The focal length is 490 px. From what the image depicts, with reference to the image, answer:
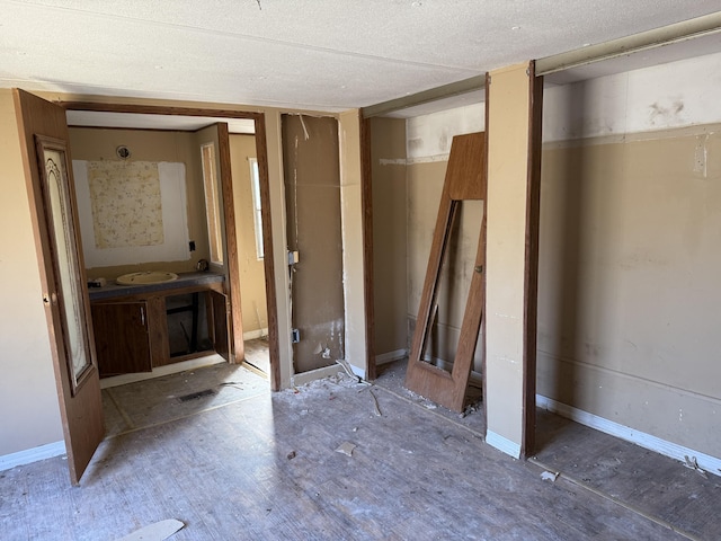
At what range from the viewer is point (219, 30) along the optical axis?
1.90 meters

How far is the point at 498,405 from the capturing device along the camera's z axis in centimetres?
303

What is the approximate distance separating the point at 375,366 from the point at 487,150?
2258mm

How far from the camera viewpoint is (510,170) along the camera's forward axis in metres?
2.75

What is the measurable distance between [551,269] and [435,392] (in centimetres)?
127

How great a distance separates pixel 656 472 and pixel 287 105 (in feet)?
11.2

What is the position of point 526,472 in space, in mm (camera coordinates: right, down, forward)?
(952, 1158, 2797)

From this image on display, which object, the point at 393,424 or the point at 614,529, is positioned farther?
the point at 393,424

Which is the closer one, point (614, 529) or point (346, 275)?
point (614, 529)

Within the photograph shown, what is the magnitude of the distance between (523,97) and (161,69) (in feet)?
6.24

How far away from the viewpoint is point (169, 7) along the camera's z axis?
1.64 metres

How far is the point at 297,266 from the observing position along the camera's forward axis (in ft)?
13.4

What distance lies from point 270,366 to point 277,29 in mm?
2764

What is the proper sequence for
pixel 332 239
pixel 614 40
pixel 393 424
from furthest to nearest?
pixel 332 239 > pixel 393 424 > pixel 614 40

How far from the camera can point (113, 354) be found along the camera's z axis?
4336 mm

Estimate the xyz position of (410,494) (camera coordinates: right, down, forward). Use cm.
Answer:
(27, 121, 264)

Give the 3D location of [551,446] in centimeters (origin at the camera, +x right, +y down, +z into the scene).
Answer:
(120, 111, 306)

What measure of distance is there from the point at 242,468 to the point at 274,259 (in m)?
1.60

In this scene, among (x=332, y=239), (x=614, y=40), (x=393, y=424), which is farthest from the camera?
(x=332, y=239)

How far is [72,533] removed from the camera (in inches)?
94.3

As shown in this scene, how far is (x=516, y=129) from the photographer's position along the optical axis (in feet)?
8.82

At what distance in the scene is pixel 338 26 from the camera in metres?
1.89
